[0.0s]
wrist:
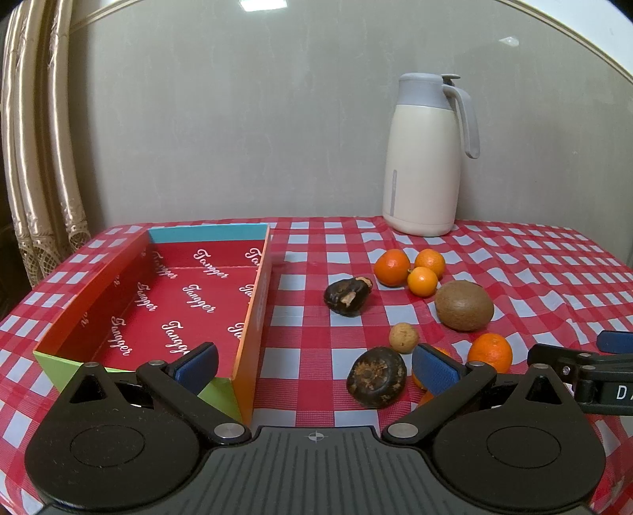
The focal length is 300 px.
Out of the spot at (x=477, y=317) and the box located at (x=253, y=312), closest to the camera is the box located at (x=253, y=312).
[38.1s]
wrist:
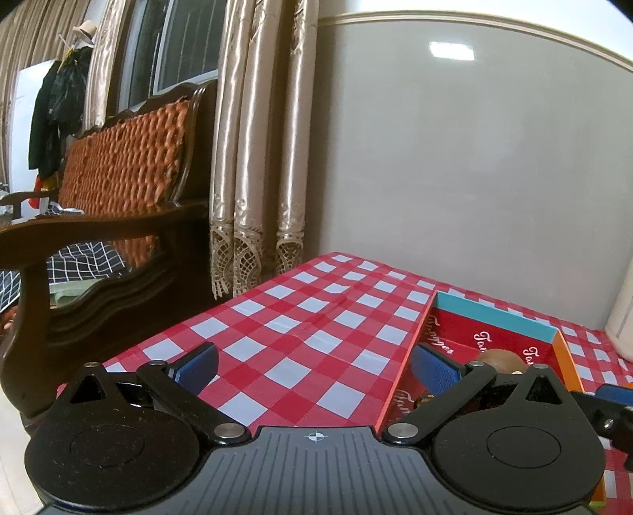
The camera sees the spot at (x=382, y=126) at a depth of 21 in.
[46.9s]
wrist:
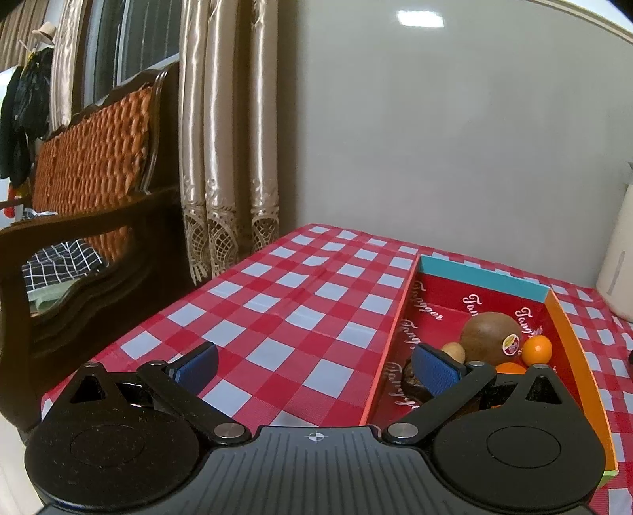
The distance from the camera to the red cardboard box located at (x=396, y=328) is 8 in.
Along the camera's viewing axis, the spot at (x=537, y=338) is 9 in out.
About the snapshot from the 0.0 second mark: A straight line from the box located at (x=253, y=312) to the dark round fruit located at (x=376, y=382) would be 4 in long.
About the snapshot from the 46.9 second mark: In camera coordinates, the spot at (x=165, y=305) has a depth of 27 in.
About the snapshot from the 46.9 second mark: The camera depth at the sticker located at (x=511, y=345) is 8 in.
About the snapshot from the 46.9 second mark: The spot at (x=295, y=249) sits 18 in from the camera.
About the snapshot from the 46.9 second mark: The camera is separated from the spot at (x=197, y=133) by 19 in.
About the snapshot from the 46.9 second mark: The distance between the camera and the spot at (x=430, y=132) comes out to 18 in.
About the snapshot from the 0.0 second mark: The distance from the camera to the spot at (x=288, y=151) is 21 in.
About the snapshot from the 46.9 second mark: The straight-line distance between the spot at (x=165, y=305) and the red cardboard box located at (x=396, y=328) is 25 in.
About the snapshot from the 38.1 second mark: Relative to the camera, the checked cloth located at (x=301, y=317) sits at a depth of 14 in.
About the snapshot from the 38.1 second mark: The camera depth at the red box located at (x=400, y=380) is 7 in.
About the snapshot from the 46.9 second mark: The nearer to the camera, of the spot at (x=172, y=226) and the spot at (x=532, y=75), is the spot at (x=532, y=75).
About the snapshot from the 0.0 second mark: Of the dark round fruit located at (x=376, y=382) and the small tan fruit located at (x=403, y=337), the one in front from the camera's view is the dark round fruit.
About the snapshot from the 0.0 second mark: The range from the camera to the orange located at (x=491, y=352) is 8 in.
